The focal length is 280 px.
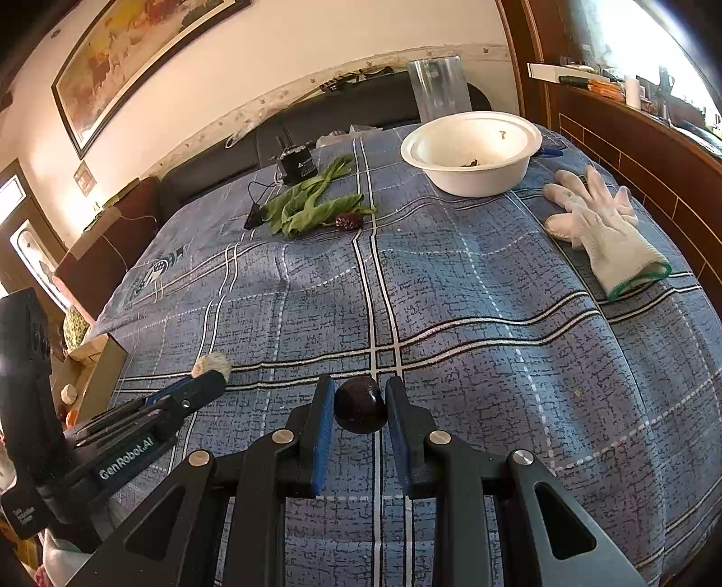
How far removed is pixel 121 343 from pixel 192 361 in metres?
0.192

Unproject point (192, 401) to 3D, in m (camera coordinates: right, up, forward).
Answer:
(-0.098, -0.053, 0.138)

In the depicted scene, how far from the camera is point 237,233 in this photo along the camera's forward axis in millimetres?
347

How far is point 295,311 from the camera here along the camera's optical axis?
0.679 feet

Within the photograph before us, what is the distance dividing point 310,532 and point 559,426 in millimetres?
132

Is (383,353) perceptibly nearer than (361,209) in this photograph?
Yes

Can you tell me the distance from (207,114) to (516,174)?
1.709 m

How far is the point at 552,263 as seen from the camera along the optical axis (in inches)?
5.90

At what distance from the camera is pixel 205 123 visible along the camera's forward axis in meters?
1.170

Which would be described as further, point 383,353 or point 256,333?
point 256,333

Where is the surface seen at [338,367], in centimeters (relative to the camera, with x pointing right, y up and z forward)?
(-1.1, -3.4, 16.6)

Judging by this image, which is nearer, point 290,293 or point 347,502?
point 347,502

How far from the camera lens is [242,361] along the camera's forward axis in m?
0.195

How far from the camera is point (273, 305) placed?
0.716 feet

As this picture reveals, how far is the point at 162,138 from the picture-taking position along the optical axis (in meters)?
1.200

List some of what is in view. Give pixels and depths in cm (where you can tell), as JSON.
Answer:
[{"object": "framed painting", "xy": [135, 59]}, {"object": "dark fruit", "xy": [359, 404], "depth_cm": 11.0}, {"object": "blue plaid cloth", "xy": [474, 289], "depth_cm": 16.3}]

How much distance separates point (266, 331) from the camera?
20.4cm

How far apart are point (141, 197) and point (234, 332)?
1818mm
